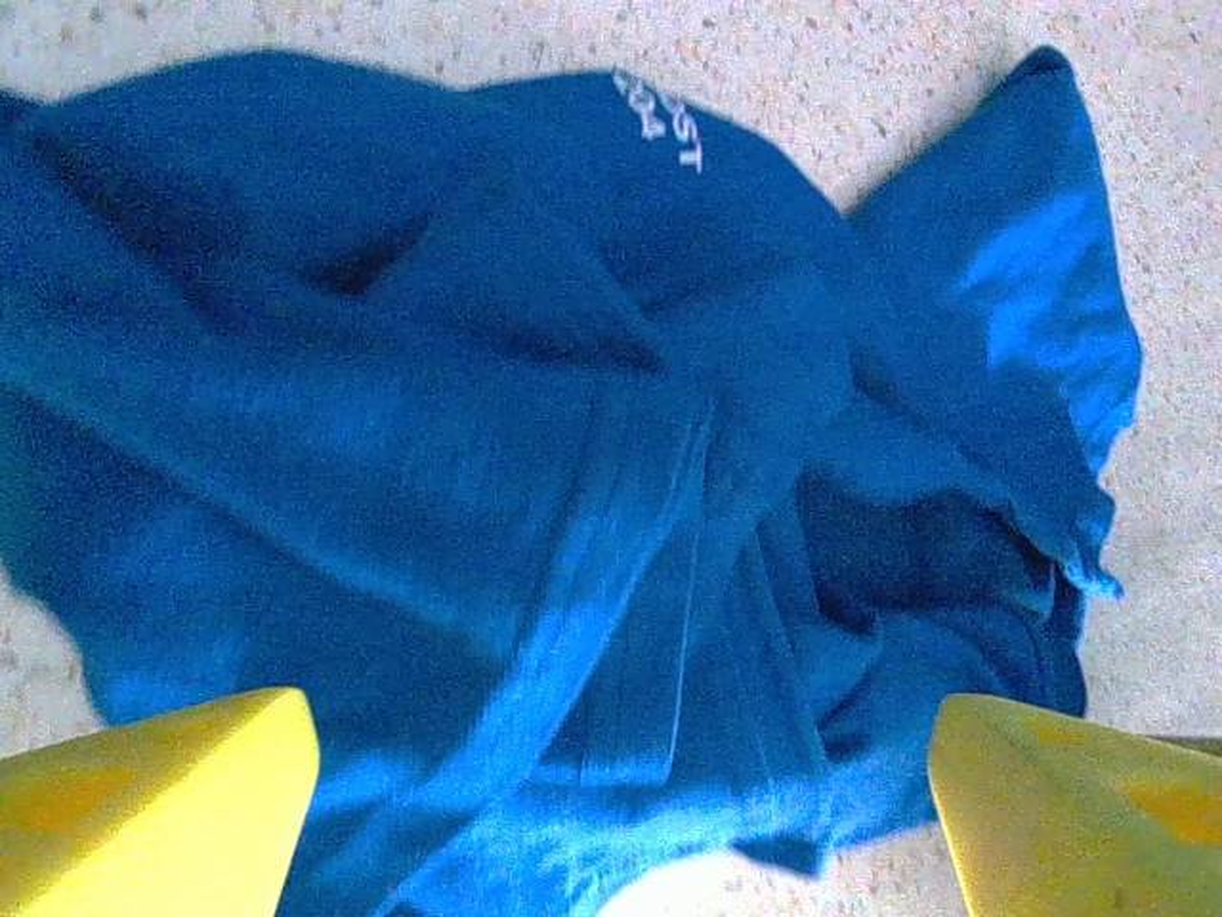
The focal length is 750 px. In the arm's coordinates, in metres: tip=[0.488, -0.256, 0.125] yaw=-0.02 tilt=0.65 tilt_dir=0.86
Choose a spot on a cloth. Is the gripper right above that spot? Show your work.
Cloth: at (571, 478)
Where the gripper would land: (536, 668)
Error right in the picture ≈ 0.003 m
Error up in the picture ≈ 0.031 m
Picture right, in the arm's axes = (cos(yaw), sin(yaw)) = (cos(-0.02), sin(-0.02)) = (1.000, -0.020)
Picture up, in the arm's axes = (-sin(yaw), cos(yaw)) = (0.020, 1.000)
Move = error right × picture right + error up × picture up = 0.003 × (1.000, -0.020) + 0.031 × (0.020, 1.000) = (0.004, 0.031) m
Goal = tip + move = (0.488, -0.256) + (0.004, 0.031) = (0.492, -0.225) m
Length of the move = √(0.004² + 0.031²) = 0.031 m
Lined up (within 0.02 m)? 0.031 ≥ 0.02, so no
